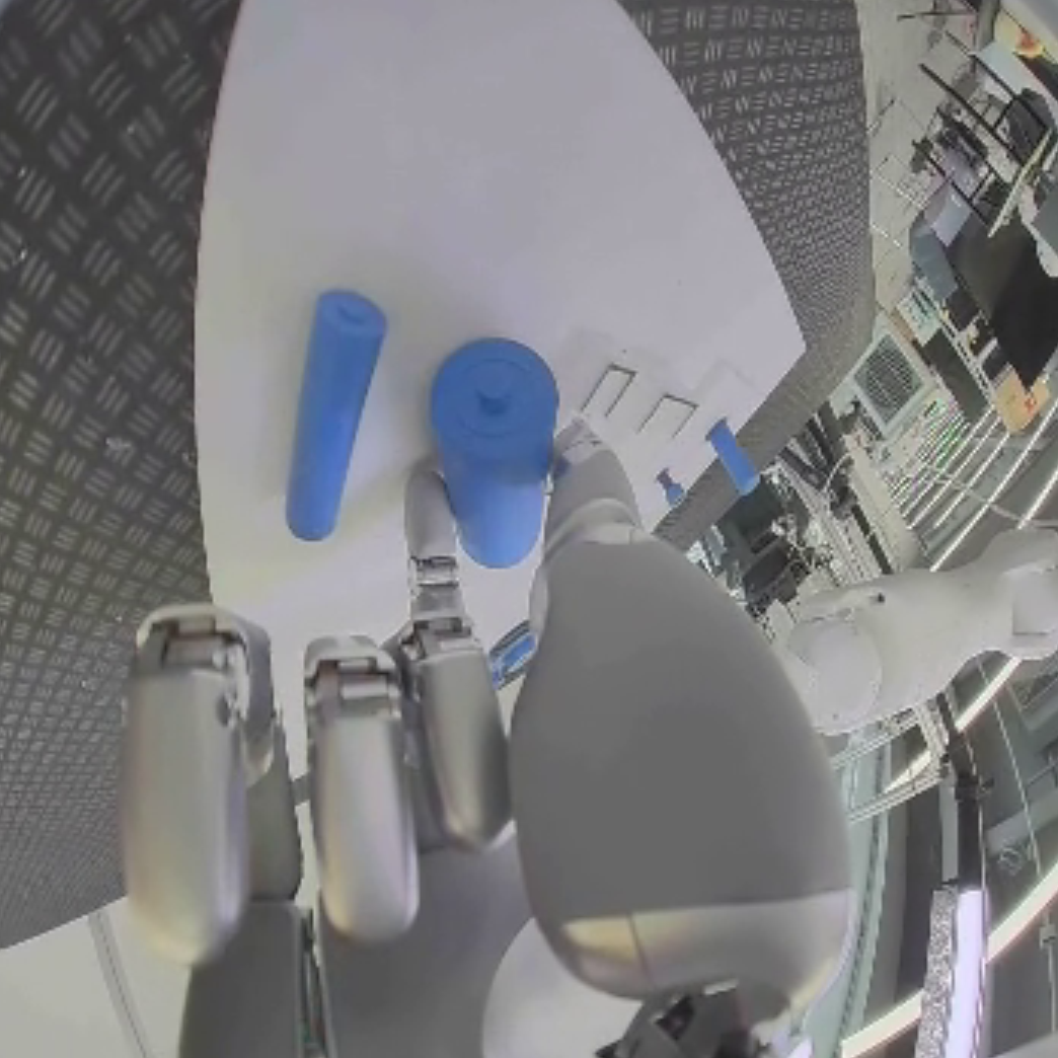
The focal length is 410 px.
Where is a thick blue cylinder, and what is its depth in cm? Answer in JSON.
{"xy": [345, 335], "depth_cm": 6.5}
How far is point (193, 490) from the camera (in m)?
0.08
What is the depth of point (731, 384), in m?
0.23
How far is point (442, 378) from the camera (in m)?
0.10
